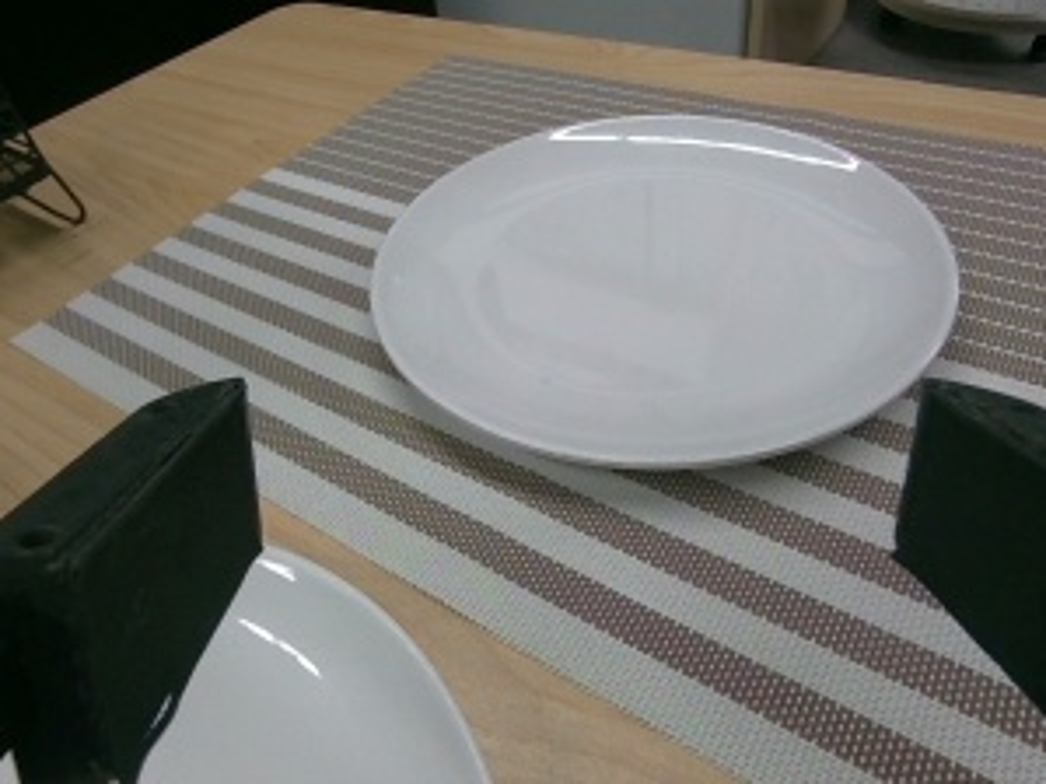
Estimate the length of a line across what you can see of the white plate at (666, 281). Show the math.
True size: about 19.3 cm
Edges: (372, 292), (956, 292)
Size in pixels = 956 - 372 = 584 px
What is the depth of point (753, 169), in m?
0.32
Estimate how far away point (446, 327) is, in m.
0.27
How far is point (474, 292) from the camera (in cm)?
28.8
